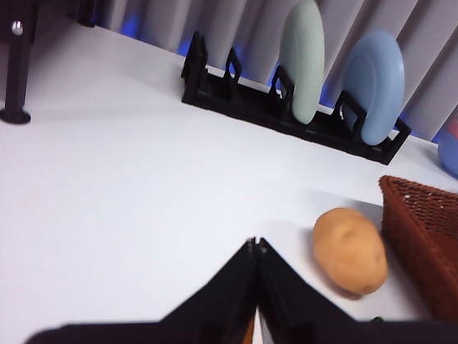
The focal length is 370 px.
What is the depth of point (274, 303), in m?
0.088
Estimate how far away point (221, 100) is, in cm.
57.1
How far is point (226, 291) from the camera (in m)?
0.091
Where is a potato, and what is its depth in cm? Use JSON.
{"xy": [349, 248], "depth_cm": 33.0}
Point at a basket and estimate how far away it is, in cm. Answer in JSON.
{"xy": [451, 246], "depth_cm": 50.5}
